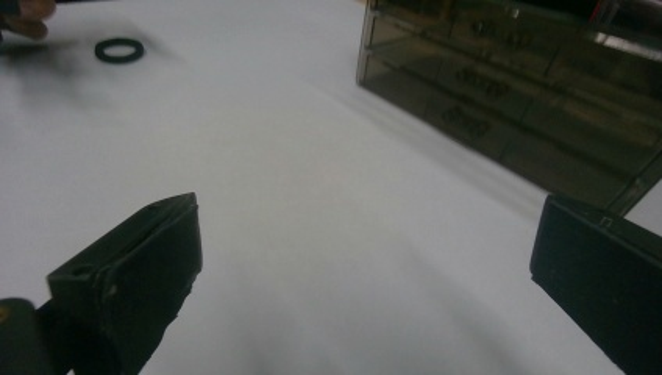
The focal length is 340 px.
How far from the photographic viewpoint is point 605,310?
71mm

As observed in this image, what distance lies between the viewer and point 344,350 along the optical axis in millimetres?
152

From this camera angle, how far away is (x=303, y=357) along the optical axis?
149mm

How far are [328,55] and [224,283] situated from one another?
0.948 ft

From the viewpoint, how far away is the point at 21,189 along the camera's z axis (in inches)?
8.14

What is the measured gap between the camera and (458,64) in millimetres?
248

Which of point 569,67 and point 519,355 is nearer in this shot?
point 519,355

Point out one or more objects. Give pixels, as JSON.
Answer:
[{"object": "ring", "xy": [119, 50]}]

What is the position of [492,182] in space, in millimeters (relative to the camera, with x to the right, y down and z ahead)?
(117, -5, 242)

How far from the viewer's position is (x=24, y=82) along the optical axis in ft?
0.971

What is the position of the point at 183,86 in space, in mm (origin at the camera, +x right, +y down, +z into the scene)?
(-133, -92, 306)

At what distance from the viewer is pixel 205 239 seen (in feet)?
0.621

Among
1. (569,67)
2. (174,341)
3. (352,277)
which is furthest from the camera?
(569,67)

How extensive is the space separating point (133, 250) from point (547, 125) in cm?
24.6

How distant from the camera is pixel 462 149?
0.267 meters

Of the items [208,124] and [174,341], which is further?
[208,124]

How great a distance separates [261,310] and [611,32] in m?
0.236

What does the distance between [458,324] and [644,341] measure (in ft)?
0.349
